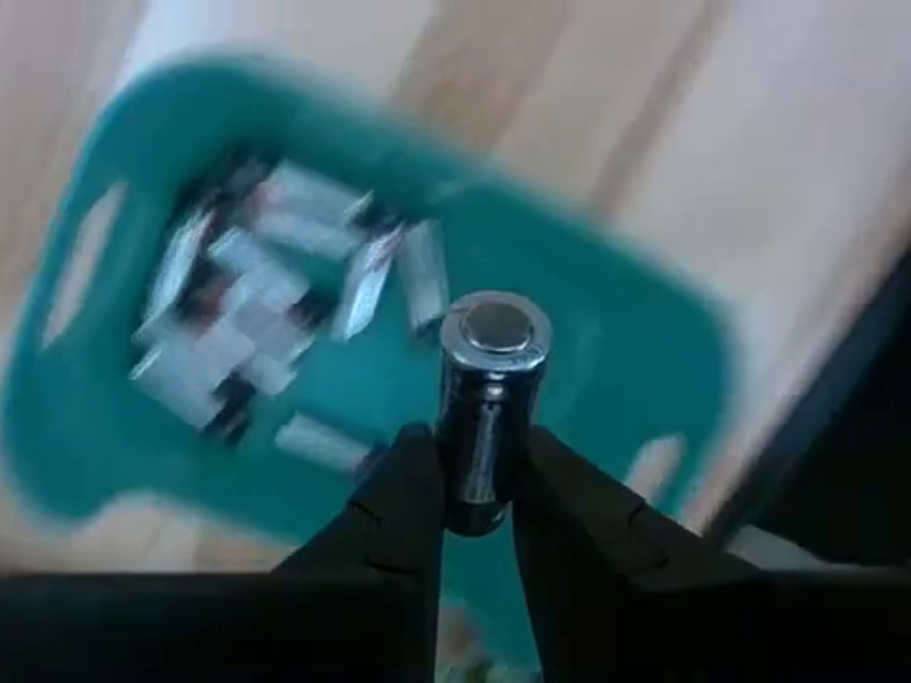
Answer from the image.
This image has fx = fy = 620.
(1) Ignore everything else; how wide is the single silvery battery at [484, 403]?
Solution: 1.2 centimeters
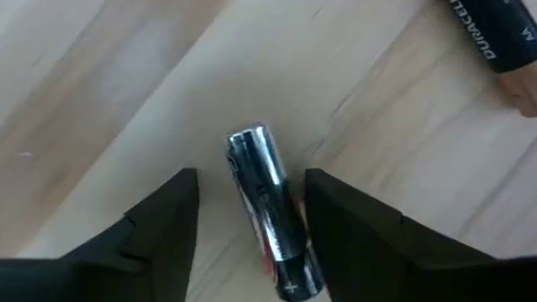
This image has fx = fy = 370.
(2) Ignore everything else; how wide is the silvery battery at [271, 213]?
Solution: 1.1 centimeters
